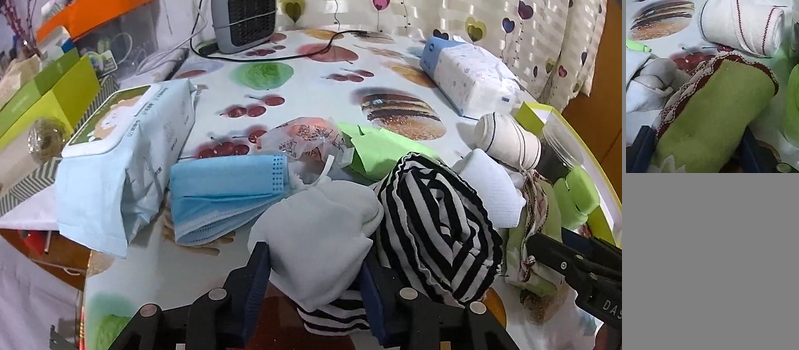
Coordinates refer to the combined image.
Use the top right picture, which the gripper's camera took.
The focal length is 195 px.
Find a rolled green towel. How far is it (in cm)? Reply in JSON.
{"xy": [710, 123], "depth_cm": 10.3}
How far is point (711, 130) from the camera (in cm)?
10.1
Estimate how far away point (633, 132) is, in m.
0.153
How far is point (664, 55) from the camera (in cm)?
20.1
